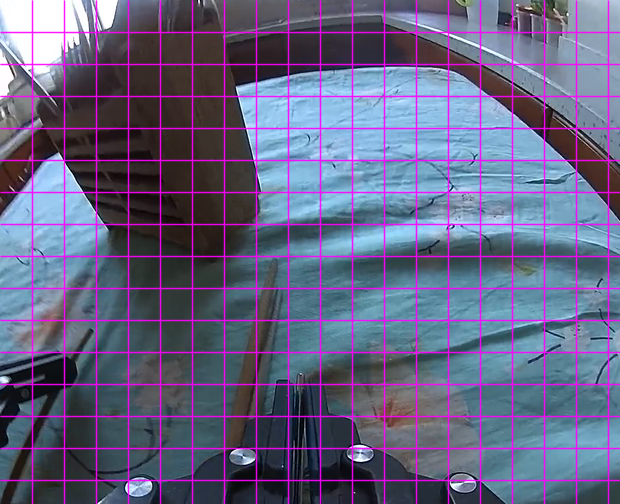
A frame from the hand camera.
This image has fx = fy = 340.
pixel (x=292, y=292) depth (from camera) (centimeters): 17.6
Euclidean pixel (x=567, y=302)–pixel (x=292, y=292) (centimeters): 15.2
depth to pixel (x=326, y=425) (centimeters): 8.3
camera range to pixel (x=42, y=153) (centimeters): 106.9
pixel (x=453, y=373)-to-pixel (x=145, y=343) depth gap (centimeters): 3.7
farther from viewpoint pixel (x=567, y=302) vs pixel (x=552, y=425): pixel (x=567, y=302)
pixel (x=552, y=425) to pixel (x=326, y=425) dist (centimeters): 10.3
